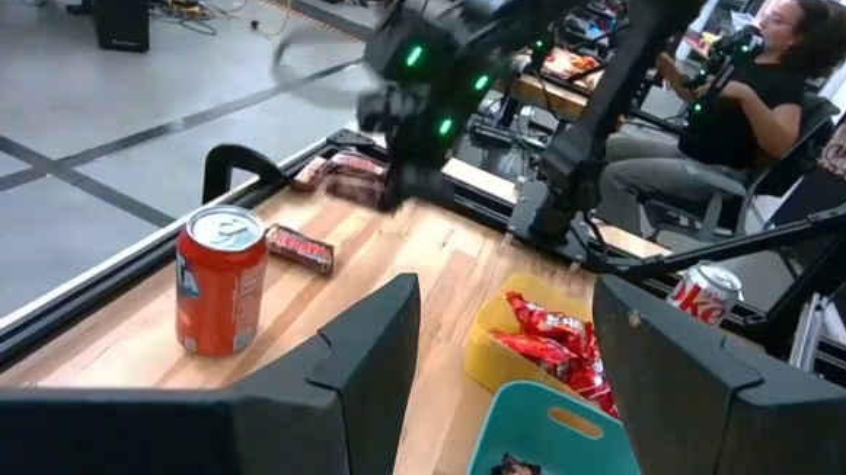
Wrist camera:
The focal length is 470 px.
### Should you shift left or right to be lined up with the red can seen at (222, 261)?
left

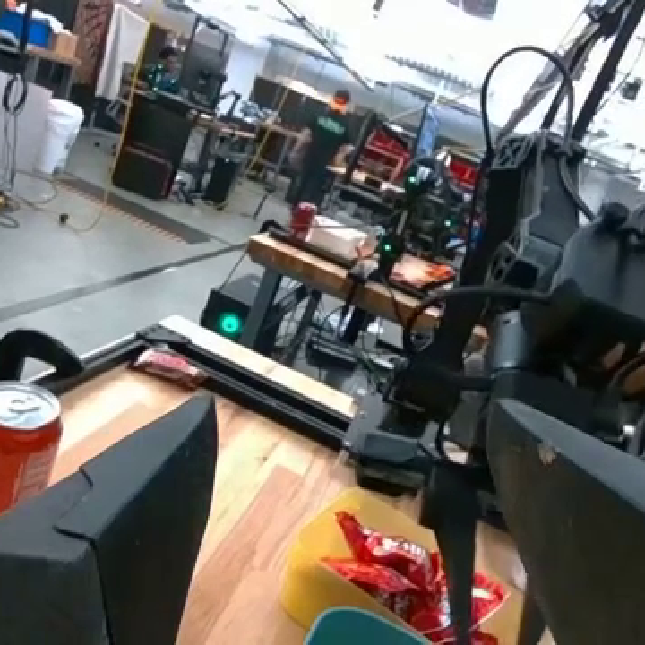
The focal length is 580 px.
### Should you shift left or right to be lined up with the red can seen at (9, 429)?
left

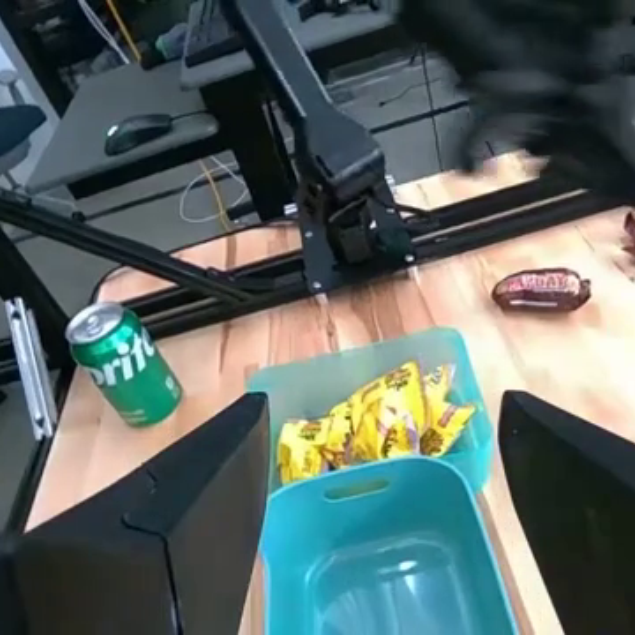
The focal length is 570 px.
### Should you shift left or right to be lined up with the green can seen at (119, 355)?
left

